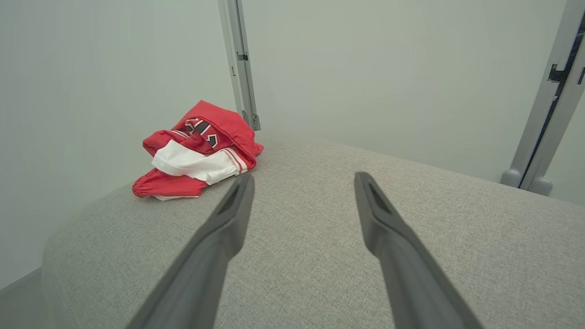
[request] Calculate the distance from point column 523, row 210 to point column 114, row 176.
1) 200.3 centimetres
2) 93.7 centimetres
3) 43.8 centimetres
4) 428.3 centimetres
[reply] 2)
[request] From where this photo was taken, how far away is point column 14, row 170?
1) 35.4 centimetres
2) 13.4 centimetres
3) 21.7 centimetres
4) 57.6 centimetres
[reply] 4)
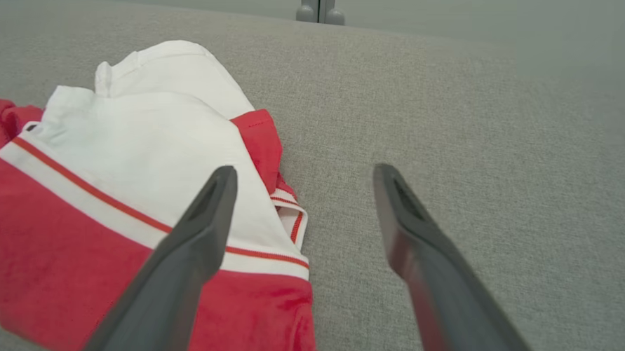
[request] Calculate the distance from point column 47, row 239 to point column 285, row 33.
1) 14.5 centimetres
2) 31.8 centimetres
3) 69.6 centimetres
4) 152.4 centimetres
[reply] 2)
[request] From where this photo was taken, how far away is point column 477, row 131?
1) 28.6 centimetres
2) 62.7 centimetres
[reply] 1)
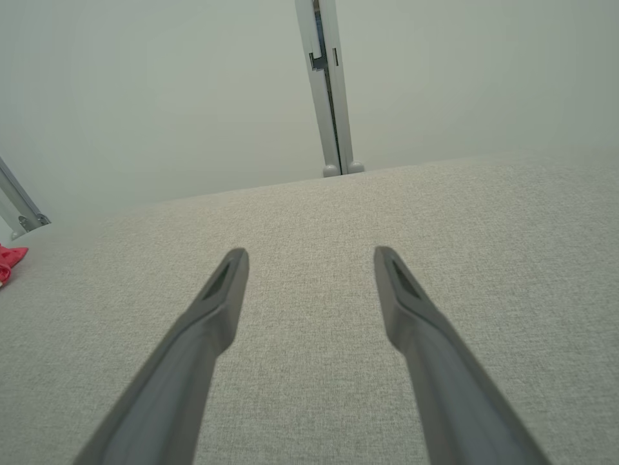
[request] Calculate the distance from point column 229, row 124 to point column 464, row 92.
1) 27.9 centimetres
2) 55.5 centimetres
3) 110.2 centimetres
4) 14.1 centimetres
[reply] 2)
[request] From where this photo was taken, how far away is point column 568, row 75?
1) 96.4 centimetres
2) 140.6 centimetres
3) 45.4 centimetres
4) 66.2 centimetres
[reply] 4)
